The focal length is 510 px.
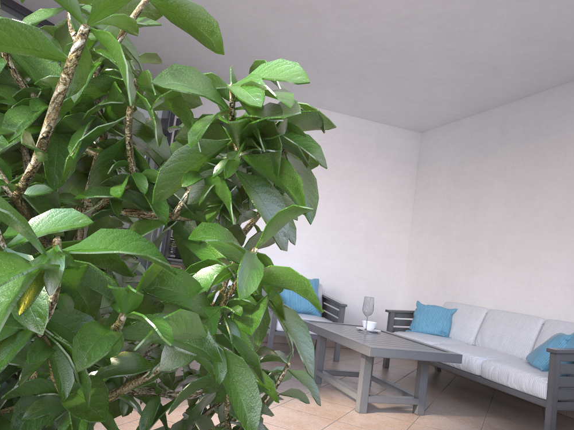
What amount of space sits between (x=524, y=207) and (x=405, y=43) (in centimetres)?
199

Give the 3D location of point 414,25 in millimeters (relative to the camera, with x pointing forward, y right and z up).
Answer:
(4010, 999, 1484)

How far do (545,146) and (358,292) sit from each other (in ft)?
8.99

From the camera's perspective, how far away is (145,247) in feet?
0.80

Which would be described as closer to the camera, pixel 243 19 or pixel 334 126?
pixel 334 126

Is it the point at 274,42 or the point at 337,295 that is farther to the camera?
the point at 337,295

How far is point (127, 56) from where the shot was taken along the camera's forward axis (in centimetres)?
43

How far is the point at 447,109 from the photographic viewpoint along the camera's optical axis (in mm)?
5810

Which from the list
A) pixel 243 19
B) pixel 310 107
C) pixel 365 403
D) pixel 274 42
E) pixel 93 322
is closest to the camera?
pixel 93 322

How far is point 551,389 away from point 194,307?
377cm

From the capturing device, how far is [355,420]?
325 centimetres

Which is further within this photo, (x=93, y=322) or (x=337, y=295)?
(x=337, y=295)

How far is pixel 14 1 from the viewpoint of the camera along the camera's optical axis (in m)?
4.50

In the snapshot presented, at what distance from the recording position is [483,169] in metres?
5.59

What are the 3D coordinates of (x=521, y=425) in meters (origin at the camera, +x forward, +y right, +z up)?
(3.69, 1.69, -1.51)

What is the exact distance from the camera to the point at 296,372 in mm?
421

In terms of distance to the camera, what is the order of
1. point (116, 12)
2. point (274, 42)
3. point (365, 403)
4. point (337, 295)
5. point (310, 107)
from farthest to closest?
point (337, 295)
point (274, 42)
point (365, 403)
point (116, 12)
point (310, 107)

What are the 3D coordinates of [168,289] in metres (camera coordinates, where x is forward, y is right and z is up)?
(0.27, -0.06, -0.04)

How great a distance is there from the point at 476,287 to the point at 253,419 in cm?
555

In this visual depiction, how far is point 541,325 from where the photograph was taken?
4.32m

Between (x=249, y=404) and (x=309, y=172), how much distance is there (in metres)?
0.14

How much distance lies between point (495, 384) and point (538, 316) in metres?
1.06

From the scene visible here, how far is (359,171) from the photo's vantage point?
651cm
